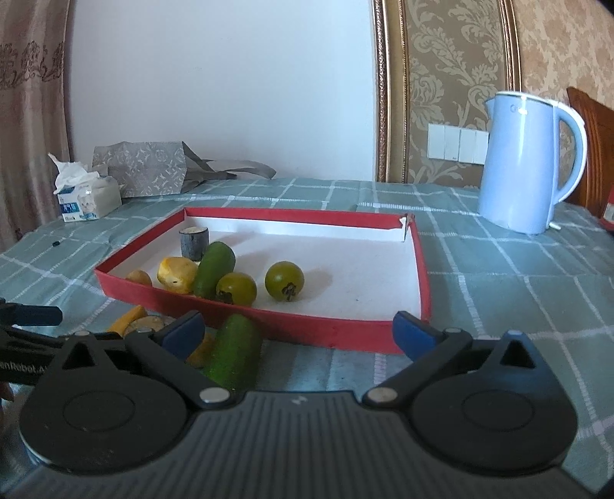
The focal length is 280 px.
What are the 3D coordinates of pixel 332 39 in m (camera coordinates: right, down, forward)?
(0.095, -0.560, 0.639)

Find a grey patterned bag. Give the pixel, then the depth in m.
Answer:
[142, 173], 0.568 m

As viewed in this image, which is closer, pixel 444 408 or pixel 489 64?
pixel 444 408

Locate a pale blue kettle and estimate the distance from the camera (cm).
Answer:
(526,165), 34.0 cm

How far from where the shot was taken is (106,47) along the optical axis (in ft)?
2.38

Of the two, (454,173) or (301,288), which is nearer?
(301,288)

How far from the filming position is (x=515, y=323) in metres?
0.20

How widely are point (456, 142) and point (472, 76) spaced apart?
190 mm

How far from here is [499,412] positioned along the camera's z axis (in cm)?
4.2

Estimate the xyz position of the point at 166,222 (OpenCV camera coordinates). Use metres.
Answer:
(-0.180, -0.028, 0.362)

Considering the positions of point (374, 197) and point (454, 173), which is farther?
point (454, 173)

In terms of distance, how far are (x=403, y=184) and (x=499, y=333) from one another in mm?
479

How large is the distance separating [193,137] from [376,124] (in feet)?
1.85

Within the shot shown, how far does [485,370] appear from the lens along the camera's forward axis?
5.8 centimetres

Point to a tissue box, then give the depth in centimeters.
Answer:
(86, 194), 46.0 centimeters

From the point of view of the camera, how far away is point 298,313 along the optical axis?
0.23 metres

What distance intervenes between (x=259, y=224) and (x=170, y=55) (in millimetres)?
776

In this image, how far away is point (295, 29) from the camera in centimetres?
64.1

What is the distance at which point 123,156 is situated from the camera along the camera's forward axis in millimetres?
561

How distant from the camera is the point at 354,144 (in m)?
0.76
